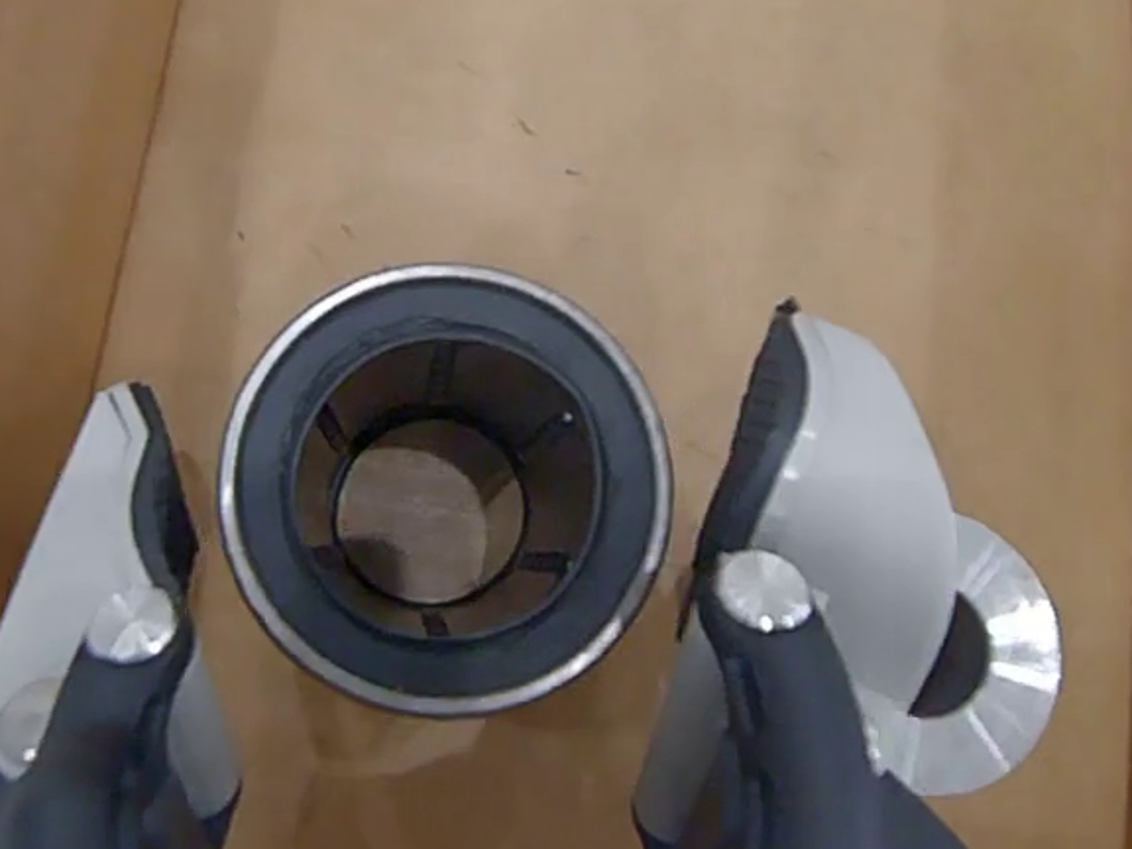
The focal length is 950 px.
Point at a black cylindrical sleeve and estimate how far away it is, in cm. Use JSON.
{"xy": [272, 529], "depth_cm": 10.3}
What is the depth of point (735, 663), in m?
0.082
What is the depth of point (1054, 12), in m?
0.201
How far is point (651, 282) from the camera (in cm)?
18.5
